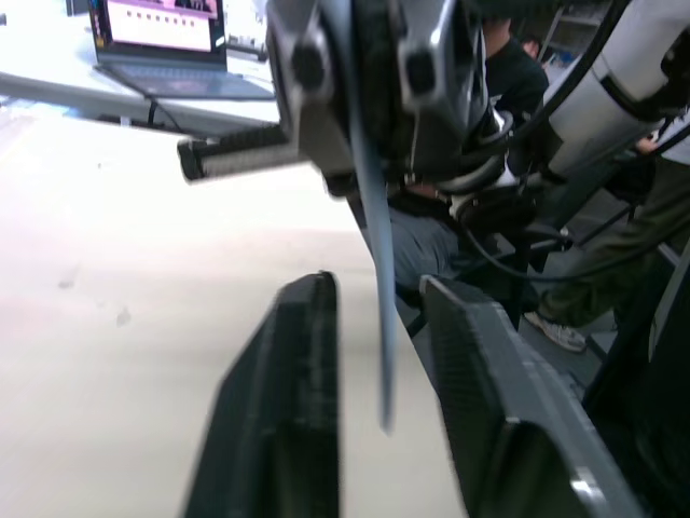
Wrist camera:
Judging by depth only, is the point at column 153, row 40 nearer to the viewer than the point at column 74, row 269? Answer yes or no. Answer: No.
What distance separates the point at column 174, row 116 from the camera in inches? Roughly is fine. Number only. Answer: 33
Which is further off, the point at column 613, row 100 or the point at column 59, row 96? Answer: point at column 59, row 96
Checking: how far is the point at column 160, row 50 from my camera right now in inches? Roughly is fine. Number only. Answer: 40
